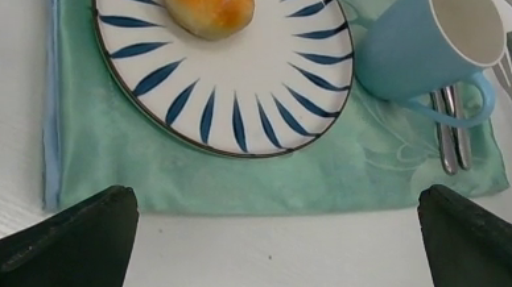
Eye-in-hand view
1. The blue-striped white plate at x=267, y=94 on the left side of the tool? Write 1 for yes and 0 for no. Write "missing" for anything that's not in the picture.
1
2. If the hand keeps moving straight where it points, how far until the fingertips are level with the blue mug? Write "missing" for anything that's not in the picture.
20.7 cm
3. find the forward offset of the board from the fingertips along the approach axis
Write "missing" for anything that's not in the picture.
missing
